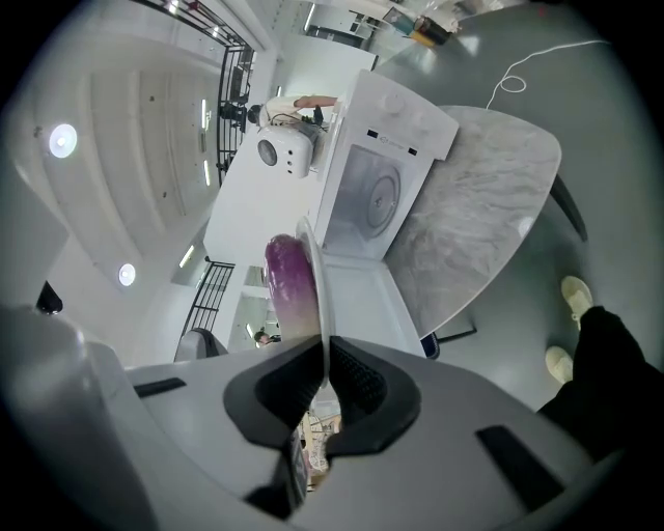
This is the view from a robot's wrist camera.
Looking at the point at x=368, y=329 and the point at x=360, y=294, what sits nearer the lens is the point at x=368, y=329.
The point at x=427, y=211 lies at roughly 34.1 cm from the camera.
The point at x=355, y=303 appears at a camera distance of 34.6 cm.
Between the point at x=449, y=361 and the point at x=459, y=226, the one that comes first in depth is the point at x=459, y=226.
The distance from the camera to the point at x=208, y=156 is 416.9 cm.
